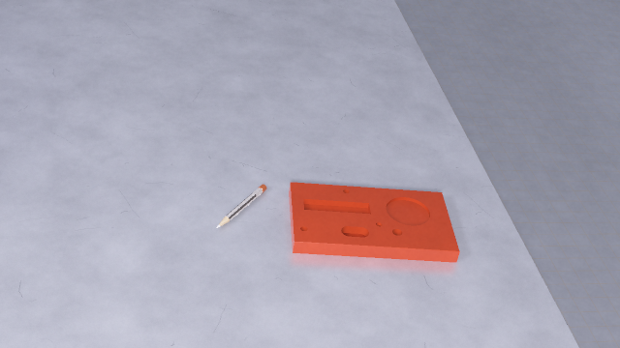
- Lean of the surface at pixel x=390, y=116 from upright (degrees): 90°
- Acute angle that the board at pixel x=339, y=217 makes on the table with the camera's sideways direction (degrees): 3°
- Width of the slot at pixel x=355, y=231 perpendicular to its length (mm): 16 mm
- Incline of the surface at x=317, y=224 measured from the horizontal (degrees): 0°
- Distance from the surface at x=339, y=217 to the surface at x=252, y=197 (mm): 99 mm
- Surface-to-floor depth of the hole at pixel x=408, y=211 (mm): 4 mm
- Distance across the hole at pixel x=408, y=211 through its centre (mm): 49 mm
